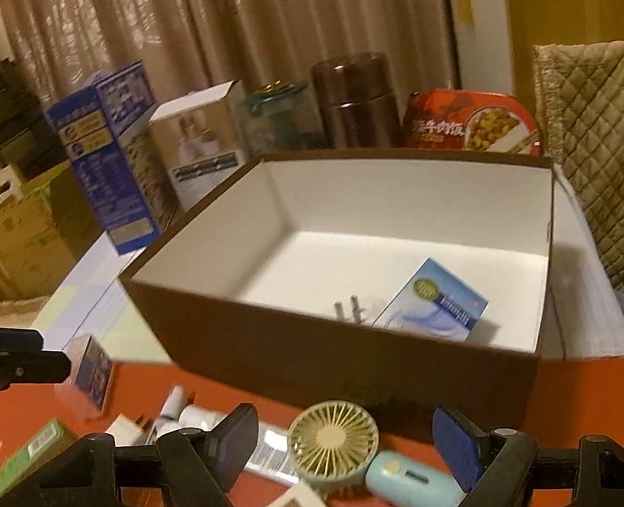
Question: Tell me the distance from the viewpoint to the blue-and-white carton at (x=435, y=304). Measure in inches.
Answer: 12.4 in

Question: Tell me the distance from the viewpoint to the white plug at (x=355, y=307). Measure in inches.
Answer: 14.0 in

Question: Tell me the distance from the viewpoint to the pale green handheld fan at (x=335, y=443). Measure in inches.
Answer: 10.0 in

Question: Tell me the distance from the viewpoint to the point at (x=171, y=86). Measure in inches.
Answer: 60.8 in

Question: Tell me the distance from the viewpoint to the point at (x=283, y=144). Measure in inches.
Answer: 24.4 in

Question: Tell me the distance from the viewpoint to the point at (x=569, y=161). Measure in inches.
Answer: 21.7 in

